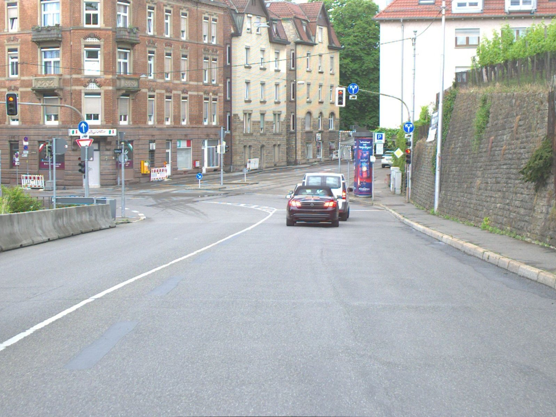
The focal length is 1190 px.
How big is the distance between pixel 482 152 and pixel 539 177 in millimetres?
14903

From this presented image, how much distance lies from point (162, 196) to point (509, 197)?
126 feet

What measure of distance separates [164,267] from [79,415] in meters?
12.0

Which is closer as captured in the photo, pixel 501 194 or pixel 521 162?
pixel 521 162

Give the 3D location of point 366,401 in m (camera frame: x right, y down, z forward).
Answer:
(0.63, 1.36, 8.45)

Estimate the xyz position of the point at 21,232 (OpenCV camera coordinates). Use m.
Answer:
(-6.02, 0.57, 27.80)

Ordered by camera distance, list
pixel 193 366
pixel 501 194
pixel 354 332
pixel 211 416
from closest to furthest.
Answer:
pixel 211 416 → pixel 193 366 → pixel 354 332 → pixel 501 194

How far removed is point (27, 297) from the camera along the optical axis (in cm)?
1537

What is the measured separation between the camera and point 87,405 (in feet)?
26.7

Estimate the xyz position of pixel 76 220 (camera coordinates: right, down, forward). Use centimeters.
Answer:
(-577, 35, 3409)

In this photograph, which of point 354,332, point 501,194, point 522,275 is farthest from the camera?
point 501,194

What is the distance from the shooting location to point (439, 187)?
56.1 meters

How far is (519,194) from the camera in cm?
3094

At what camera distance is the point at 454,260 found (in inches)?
936

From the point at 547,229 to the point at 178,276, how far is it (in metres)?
11.0

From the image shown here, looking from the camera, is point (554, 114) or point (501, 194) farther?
point (501, 194)

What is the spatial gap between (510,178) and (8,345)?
2384 cm

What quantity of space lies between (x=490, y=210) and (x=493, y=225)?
2279 millimetres

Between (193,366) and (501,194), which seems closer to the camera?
(193,366)

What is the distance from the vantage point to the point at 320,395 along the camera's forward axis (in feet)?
28.4

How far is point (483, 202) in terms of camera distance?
37.9 meters

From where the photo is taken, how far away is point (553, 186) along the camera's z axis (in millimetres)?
26368

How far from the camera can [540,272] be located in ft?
62.9
